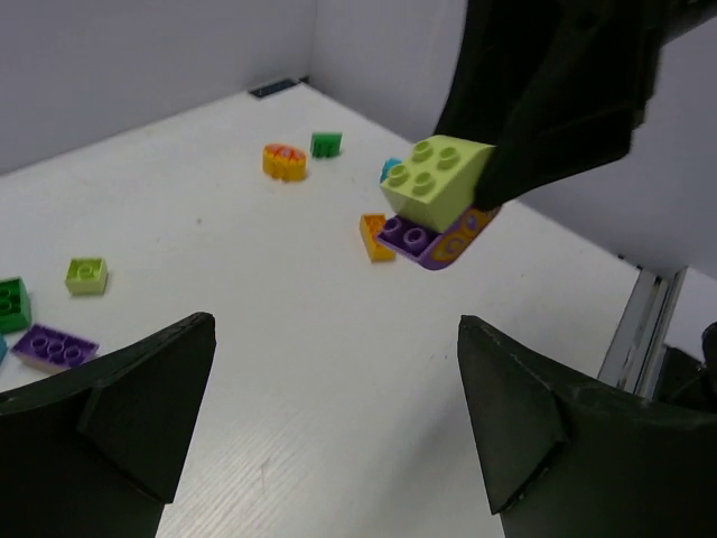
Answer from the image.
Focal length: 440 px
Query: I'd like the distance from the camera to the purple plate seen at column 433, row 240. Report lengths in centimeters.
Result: Roughly 19.0cm from the viewpoint.
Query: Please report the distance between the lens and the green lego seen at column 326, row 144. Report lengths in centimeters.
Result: The green lego seen at column 326, row 144 sits about 66.9cm away.
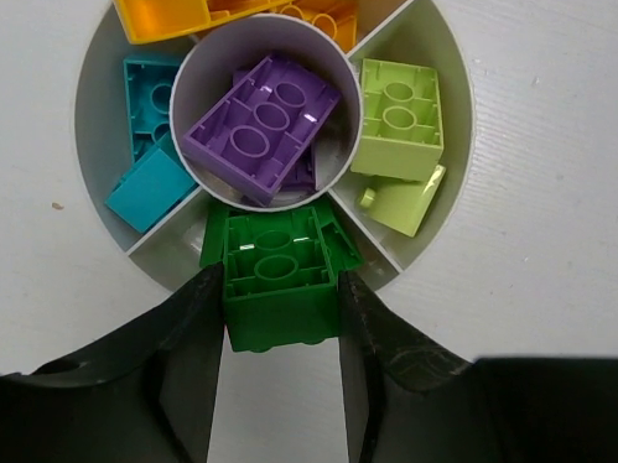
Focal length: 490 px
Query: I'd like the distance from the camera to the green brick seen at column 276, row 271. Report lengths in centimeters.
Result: Roughly 14.9cm from the viewpoint.
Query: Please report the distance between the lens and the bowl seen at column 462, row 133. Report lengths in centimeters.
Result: The bowl seen at column 462, row 133 sits about 18.1cm away.
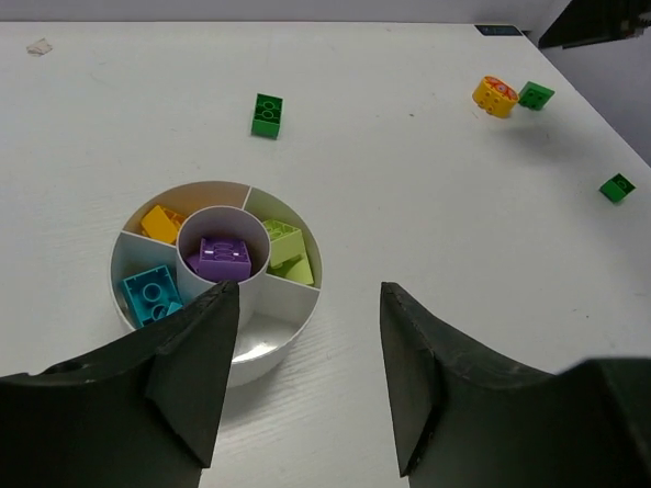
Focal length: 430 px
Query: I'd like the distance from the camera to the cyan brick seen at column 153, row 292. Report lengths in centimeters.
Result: Roughly 31.1cm from the viewpoint.
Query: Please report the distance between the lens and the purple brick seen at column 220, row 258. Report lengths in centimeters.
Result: The purple brick seen at column 220, row 258 sits about 27.7cm away.
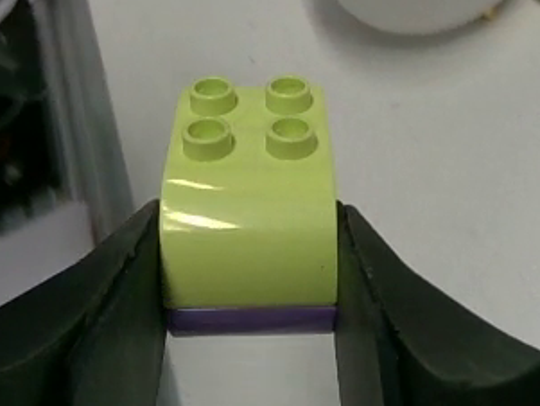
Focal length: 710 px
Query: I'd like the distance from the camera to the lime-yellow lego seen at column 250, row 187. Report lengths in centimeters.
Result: Roughly 13.3cm from the viewpoint.
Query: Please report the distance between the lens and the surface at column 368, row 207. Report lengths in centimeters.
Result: The surface at column 368, row 207 sits about 44.5cm away.
